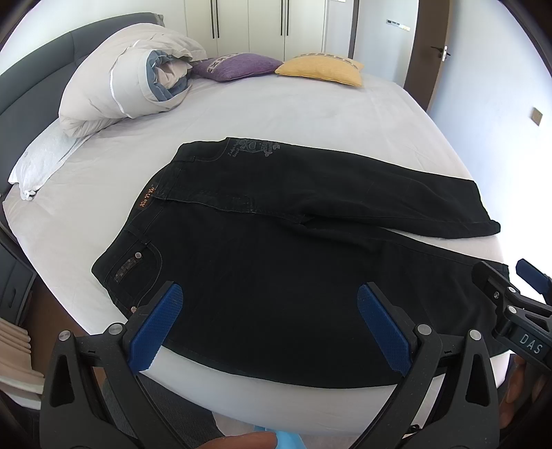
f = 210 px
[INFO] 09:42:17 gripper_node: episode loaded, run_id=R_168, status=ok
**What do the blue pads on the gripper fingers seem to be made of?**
Foam or soft rubber

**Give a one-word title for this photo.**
Laundry

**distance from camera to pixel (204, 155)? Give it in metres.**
That's 0.428m.

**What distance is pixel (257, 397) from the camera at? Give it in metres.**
The depth is 0.191m.

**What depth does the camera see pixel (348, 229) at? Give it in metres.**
Depth: 0.321m.

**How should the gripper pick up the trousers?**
Pinch a fold of fabric

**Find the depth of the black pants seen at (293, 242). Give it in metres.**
0.312m.

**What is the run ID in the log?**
R_168

